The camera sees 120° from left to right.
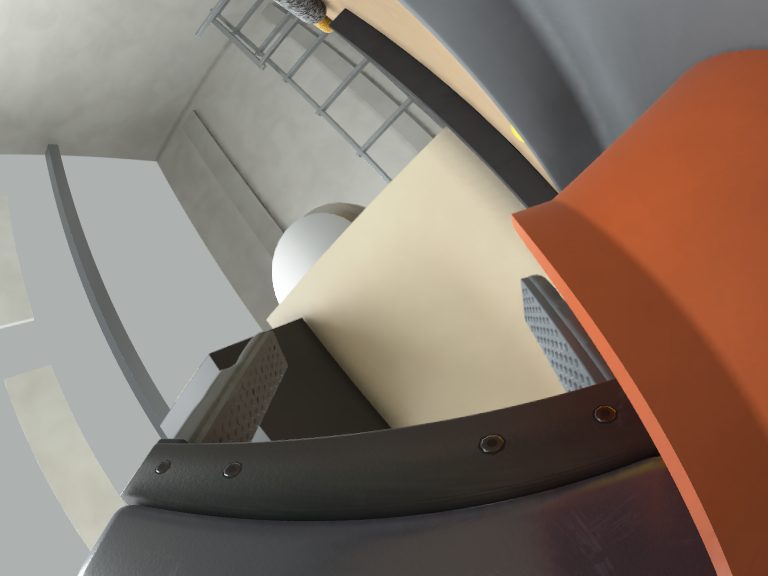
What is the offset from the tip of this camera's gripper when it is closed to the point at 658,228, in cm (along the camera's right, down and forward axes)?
(2.1, -2.2, -12.7)

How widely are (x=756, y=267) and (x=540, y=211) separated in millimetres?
32

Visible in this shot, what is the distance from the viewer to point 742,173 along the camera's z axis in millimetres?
22

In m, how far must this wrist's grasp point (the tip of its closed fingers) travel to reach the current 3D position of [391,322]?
0.317

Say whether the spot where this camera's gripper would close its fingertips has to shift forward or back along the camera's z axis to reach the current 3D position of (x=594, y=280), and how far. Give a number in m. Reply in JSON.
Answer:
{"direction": "back", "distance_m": 0.125}

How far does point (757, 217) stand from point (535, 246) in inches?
0.97

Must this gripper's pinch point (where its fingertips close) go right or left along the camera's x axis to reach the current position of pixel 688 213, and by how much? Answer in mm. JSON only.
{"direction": "right", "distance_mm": 24}

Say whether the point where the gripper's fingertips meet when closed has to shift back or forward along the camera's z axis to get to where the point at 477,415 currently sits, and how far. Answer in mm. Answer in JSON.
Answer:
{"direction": "back", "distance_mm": 92}

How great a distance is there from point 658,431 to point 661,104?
49mm

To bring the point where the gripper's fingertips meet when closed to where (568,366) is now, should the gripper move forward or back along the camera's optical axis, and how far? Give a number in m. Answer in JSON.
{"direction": "back", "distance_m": 0.058}

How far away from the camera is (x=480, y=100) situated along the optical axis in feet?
0.927

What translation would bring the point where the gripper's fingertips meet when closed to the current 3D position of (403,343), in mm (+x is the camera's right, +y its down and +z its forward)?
(20, 55, 314)

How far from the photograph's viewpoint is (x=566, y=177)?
0.116 m

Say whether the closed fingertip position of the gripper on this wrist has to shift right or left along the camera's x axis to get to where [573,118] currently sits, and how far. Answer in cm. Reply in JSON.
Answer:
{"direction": "right", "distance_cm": 5.6}

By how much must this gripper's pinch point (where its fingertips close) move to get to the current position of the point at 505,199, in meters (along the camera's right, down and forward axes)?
(0.132, -0.116, 0.237)

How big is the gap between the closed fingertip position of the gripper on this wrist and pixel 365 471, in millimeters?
99

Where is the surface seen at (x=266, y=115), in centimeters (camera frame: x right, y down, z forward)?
(-110.1, -161.6, 306.2)

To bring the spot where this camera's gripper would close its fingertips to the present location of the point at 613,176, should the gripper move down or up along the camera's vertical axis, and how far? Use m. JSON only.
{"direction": "up", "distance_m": 0.030}

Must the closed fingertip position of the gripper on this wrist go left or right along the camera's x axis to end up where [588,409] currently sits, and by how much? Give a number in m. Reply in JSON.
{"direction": "right", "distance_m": 0.031}

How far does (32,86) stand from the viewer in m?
1.789
